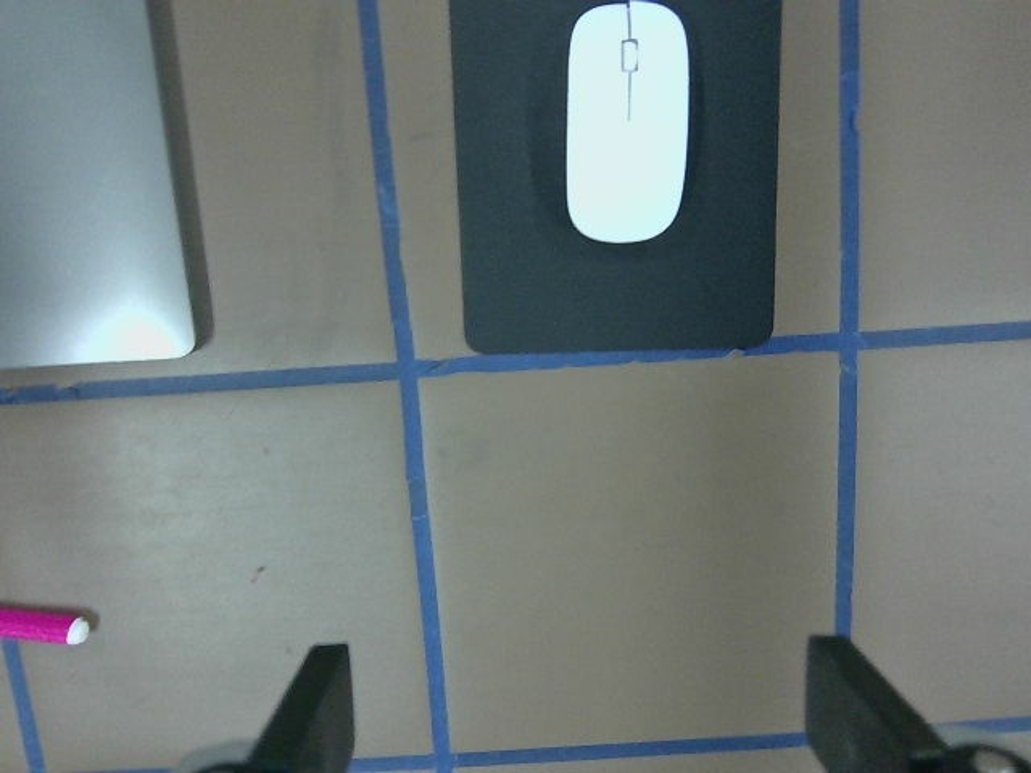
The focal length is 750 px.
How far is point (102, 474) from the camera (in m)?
0.416
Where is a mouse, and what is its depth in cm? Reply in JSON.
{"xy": [627, 121], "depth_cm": 36.6}
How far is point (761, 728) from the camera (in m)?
0.447
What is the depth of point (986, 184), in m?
0.389
